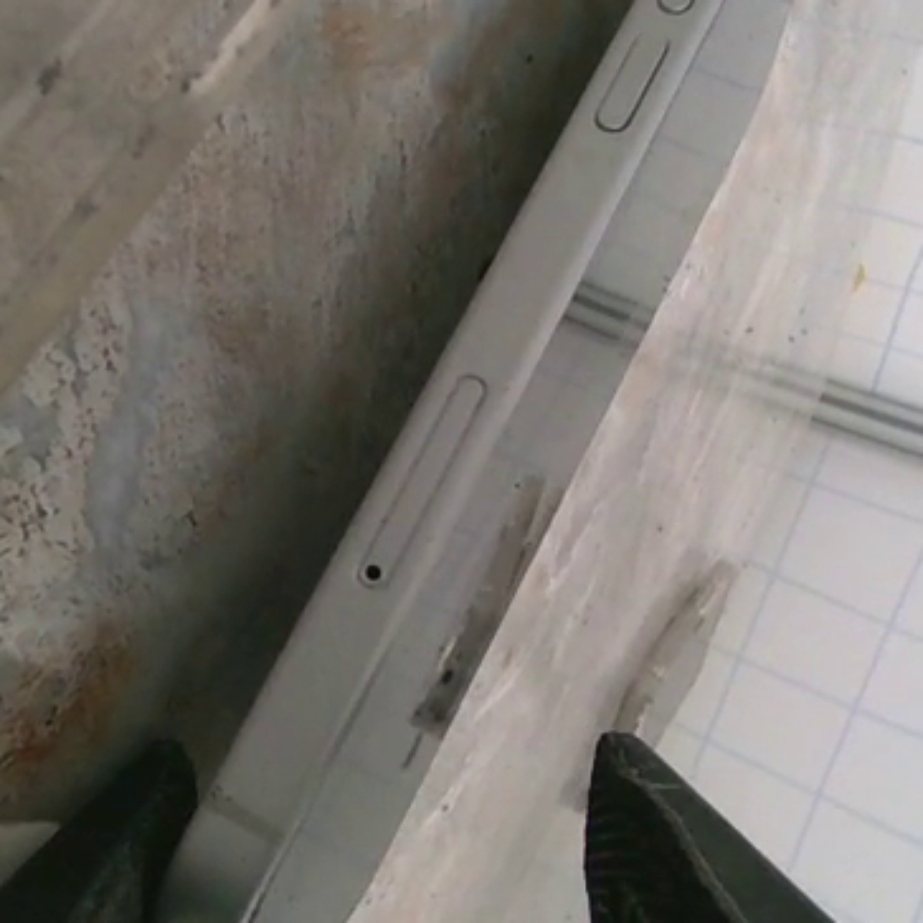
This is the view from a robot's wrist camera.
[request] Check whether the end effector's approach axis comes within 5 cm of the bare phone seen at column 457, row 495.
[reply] Yes.
